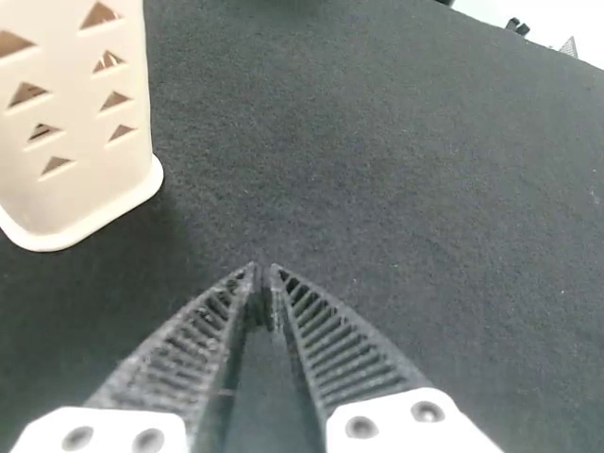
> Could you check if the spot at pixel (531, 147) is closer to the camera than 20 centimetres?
no
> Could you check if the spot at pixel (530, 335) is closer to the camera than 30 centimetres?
yes
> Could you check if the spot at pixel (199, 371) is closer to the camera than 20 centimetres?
yes
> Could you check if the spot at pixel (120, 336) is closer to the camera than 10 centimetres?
no
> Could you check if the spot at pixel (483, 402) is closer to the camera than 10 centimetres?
no
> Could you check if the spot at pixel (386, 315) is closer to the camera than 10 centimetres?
no
